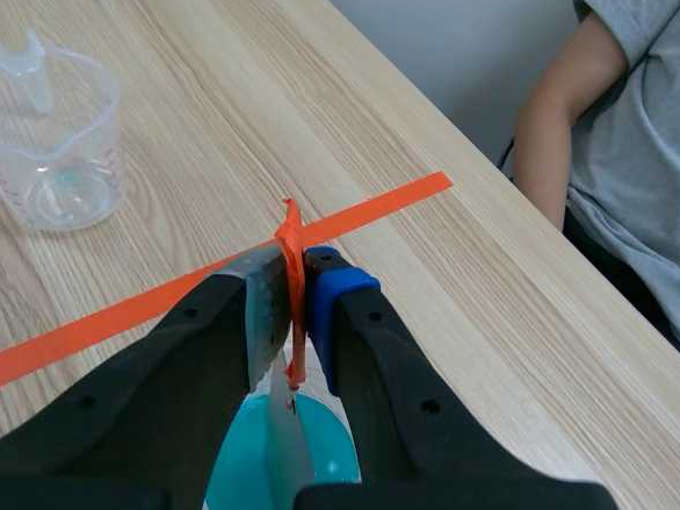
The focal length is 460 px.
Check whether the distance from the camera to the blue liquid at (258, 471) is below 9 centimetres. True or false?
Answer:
False
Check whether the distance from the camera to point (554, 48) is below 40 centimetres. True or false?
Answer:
False
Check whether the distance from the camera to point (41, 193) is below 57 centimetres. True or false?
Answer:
True
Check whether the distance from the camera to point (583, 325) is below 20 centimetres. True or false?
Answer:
False
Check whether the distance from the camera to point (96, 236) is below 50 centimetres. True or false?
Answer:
True
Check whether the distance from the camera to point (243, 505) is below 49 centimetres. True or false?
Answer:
True
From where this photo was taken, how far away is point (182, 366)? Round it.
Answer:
About 8 centimetres
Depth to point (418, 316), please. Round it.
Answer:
About 34 centimetres
